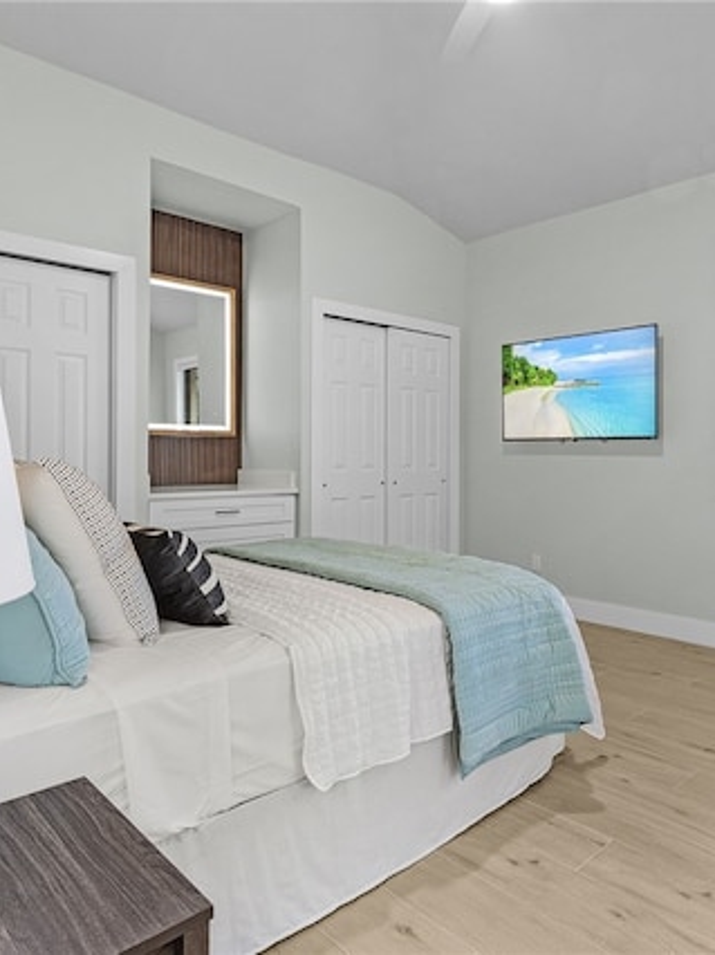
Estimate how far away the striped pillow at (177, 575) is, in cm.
187.0
